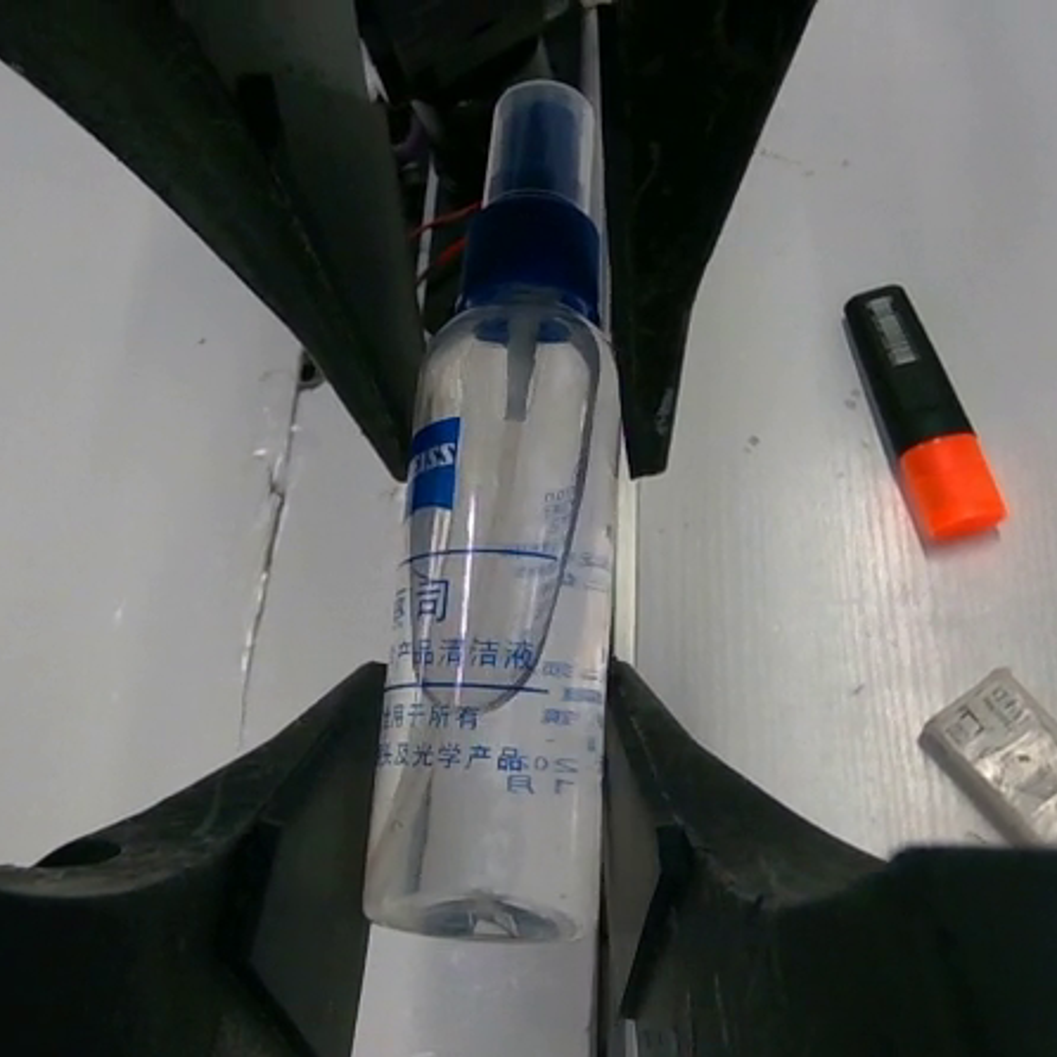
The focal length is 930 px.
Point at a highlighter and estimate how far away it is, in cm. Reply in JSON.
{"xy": [923, 437], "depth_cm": 32.6}
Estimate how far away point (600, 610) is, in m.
0.127
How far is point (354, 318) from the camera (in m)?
0.119
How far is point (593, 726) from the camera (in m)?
0.123
